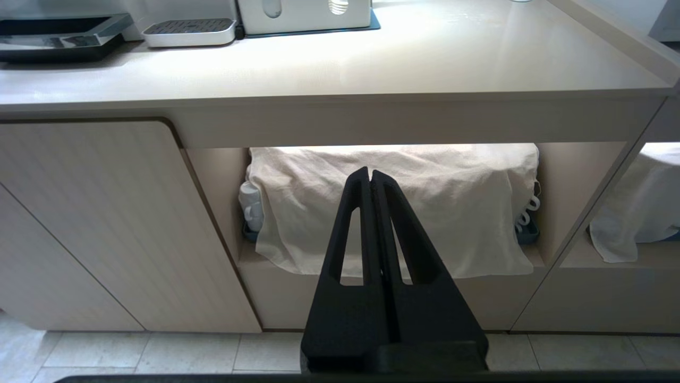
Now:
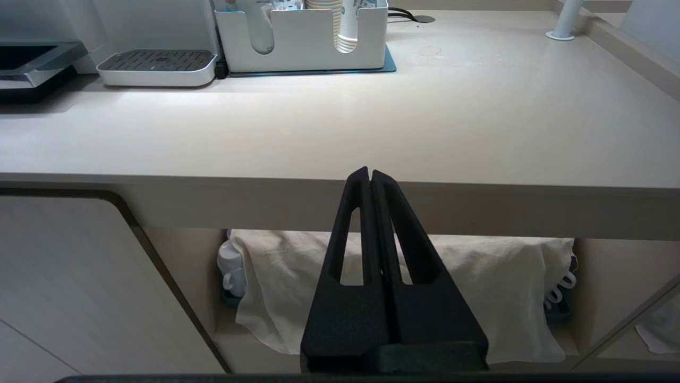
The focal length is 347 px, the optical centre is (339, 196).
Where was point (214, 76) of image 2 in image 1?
[234, 37]
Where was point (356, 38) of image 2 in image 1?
[346, 2]
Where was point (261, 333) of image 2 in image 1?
[277, 259]
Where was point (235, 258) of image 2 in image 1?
[253, 193]
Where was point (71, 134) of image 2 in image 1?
[131, 79]
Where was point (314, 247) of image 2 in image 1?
[319, 182]
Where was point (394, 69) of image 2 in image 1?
[379, 27]
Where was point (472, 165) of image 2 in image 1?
[433, 83]
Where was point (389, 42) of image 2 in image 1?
[374, 7]
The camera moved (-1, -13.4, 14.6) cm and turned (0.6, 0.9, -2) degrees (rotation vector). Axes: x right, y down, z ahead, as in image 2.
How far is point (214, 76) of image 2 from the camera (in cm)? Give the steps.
Same point in image 1: (234, 37)
Lens distortion: small
With the camera's turn undone = (234, 37) rotated by (-0.6, -0.9, 2) degrees = (234, 37)
Parallax in y = 37 - 76 = -39 px
Pixels from centre = 37 - 196 = -159 px
Depth = (focal length * move down - pixels from centre * move ahead) / parallax = (347 * (-13.4) - (-159) * 14.6) / (-39) = (-4649.8 - (-2321.4)) / (-39) = -2328.4 / (-39) = 59.7 cm
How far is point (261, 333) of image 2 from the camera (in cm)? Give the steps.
Same point in image 1: (277, 259)
Lens distortion: small
With the camera's turn undone = (277, 259) rotated by (-0.6, -0.9, 2) degrees = (269, 261)
Parallax in y = 261 - 333 = -72 px
Pixels from centre = 261 - 196 = 65 px
Depth = (focal length * move down - pixels from centre * move ahead) / parallax = (347 * (-13.4) - 65 * 14.6) / (-72) = (-4649.8 - 949) / (-72) = -5598.8 / (-72) = 77.8 cm
